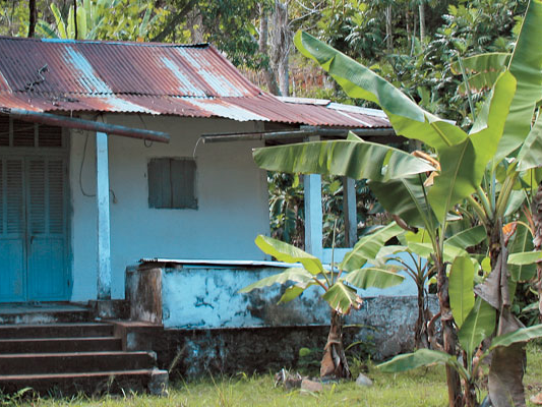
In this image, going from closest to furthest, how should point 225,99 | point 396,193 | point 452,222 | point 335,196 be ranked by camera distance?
1. point 396,193
2. point 452,222
3. point 225,99
4. point 335,196

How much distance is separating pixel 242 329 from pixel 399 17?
12.2 meters

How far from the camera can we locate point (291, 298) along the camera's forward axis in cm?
776

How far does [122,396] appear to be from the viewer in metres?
6.87

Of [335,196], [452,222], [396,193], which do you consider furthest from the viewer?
[335,196]

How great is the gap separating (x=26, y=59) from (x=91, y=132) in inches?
63.8

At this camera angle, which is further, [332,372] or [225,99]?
[225,99]

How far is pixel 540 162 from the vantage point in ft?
16.8

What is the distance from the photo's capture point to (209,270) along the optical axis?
315 inches

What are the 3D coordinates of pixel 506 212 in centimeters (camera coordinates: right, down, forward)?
(158, 6, 591)

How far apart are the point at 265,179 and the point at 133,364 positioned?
363 centimetres

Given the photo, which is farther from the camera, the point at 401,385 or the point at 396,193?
the point at 401,385

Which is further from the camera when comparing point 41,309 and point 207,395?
point 41,309

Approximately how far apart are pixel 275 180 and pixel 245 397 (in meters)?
9.70

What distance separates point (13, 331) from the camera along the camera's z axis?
7551mm

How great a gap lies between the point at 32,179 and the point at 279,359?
350 cm

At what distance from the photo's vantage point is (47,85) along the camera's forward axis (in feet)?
31.5

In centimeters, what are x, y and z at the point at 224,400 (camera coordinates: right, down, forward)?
(-35, 148, 640)

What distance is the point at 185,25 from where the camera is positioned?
20365 mm

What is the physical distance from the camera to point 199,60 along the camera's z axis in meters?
11.6

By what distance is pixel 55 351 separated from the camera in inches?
292

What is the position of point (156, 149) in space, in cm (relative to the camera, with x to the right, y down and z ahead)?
(-134, -64, 987)

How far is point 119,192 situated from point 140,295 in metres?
1.69
